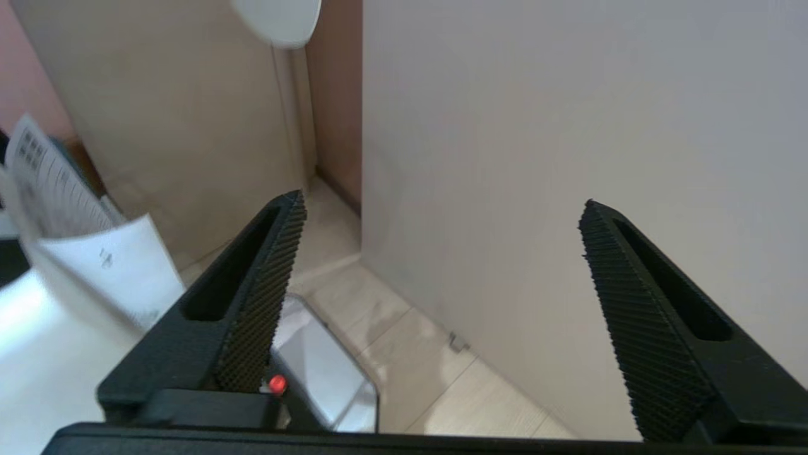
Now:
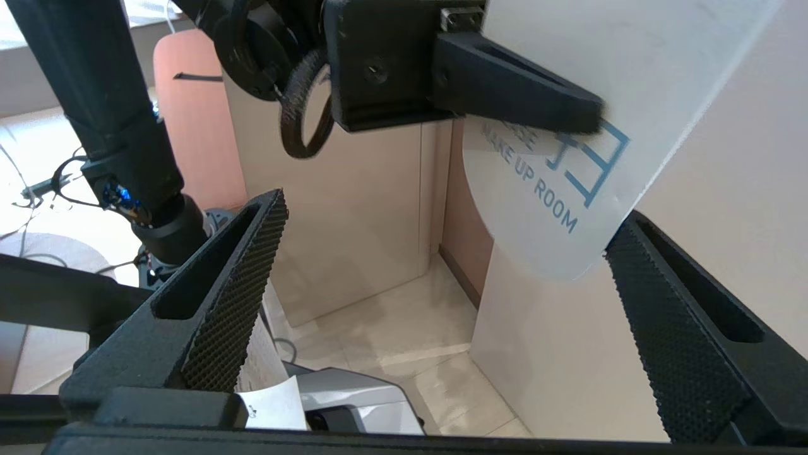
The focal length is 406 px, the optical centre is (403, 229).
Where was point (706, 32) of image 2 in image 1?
out of view
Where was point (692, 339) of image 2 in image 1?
on the gripper
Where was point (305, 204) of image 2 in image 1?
[152, 131]
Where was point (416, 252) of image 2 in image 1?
[293, 176]
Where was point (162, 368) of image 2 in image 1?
on the gripper
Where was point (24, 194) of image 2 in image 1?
out of view
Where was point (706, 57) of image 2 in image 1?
out of view
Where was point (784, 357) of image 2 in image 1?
on the gripper
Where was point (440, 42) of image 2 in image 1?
out of view
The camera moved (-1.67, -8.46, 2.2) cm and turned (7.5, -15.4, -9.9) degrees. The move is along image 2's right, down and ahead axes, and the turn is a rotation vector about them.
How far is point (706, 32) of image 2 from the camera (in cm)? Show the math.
Match in image 1: out of view, so can't triangulate
Estimated depth ≈ 8.2 cm
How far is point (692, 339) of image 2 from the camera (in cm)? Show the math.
Match in image 1: it moves with the camera, so can't triangulate
Estimated depth ≈ 7.7 cm
